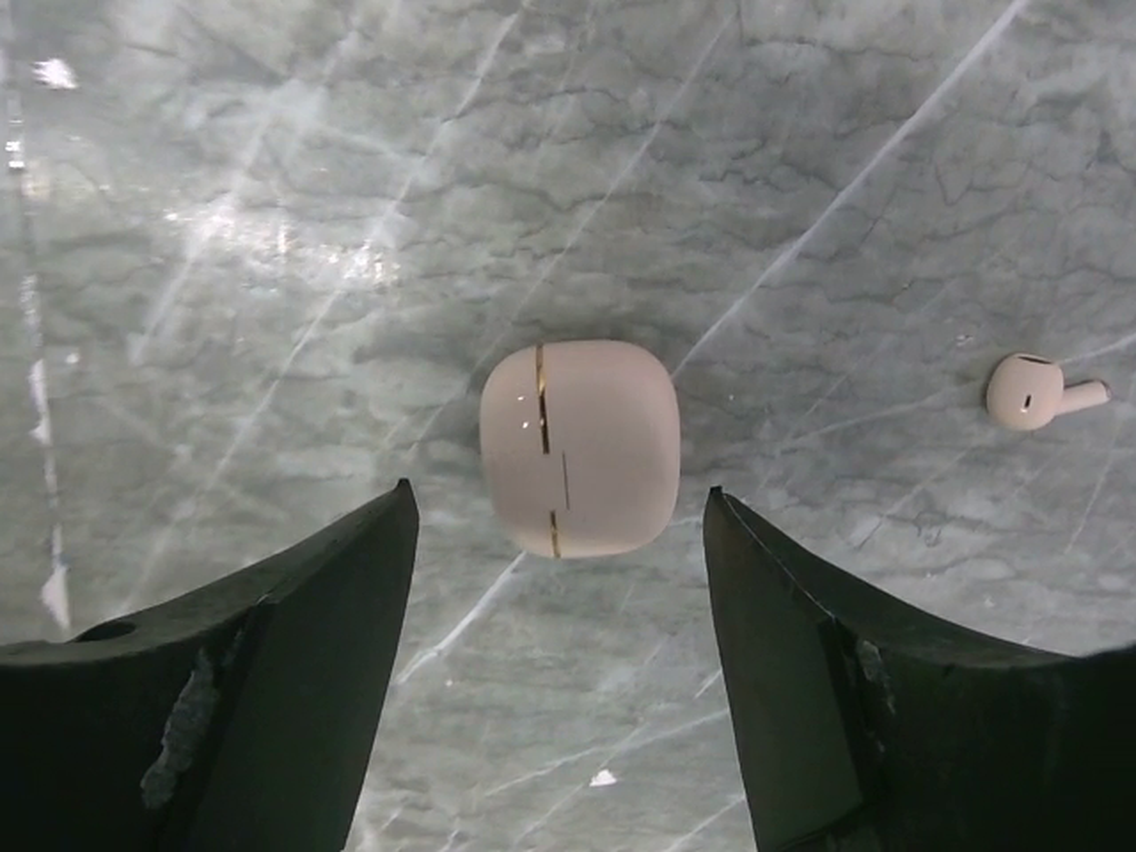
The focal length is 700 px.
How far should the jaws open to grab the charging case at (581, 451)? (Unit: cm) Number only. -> 4.4
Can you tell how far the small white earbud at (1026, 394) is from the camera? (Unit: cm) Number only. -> 16.1
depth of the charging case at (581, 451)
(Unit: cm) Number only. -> 15.1
